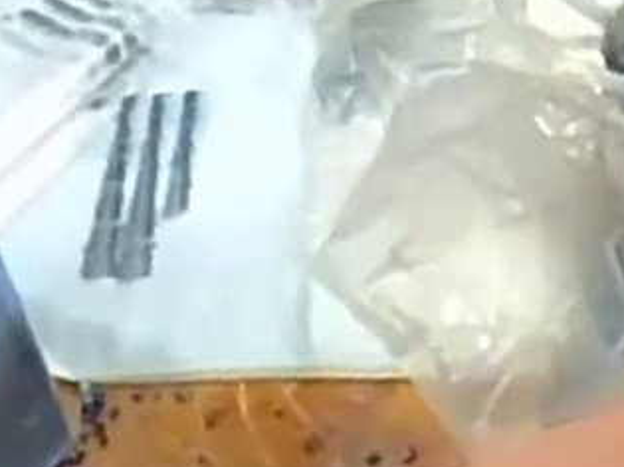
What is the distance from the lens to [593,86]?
454 mm

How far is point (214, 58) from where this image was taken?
729 mm

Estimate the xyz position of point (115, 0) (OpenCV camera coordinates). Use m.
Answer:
(-0.099, -0.118, 0.764)

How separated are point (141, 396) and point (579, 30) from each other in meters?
0.238

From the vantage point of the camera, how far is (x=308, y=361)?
1.870 feet

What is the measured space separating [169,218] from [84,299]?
0.062 meters

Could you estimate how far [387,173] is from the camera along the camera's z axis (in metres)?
0.486

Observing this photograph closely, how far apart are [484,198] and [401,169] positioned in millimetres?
29

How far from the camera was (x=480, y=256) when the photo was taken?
19.99 inches

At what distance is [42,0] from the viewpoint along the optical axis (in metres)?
0.780

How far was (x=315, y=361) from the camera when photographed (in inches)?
22.41

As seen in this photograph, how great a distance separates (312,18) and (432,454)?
0.942ft

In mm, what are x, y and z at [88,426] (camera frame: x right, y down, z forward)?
(-82, 70, 564)

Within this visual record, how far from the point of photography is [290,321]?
57.6cm

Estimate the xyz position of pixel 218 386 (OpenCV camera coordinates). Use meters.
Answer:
(-0.034, 0.056, 0.569)

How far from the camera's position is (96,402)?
0.573 metres
